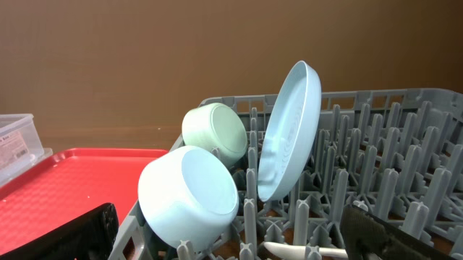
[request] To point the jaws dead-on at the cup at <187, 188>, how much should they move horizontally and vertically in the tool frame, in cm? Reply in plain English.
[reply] Move the gripper 4.1 cm left and 7.4 cm down.
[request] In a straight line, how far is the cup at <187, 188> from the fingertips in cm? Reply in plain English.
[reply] I estimate 13.8 cm.
